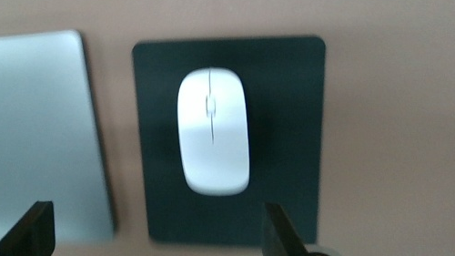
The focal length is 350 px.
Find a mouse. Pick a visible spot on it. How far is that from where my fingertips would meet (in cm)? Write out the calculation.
Where the fingertips would meet: at (159, 211), depth ≈ 16.4 cm
Mouse: at (213, 139), depth ≈ 29.1 cm
Ahead = object depth − fingertip depth = 29.1 − 16.4 = 12.7 cm
Right of the fingertips ≈ 3.7 cm
Down from the fingertips ≈ -1.1 cm
Straight-line distance = √(ahead² + right² + down²) = √(12.7² + 3.7² + (-1.1)²) = 13.3 cm
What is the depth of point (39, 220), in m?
0.136
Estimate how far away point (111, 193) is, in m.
0.343
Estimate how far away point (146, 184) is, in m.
0.334
